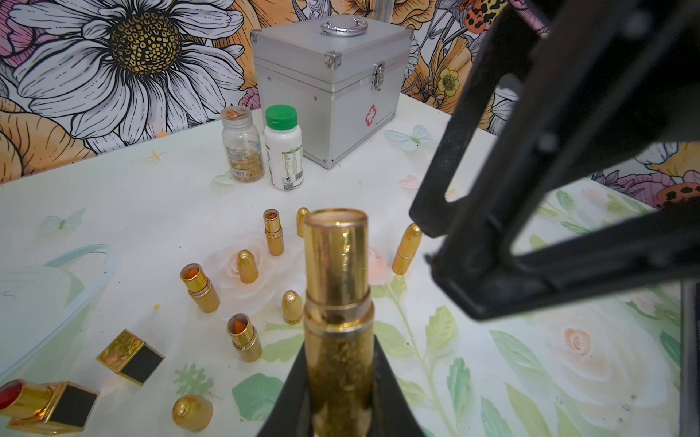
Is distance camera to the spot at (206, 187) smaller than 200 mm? No
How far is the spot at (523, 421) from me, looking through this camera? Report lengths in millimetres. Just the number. 211
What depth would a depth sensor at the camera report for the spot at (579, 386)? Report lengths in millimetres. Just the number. 233
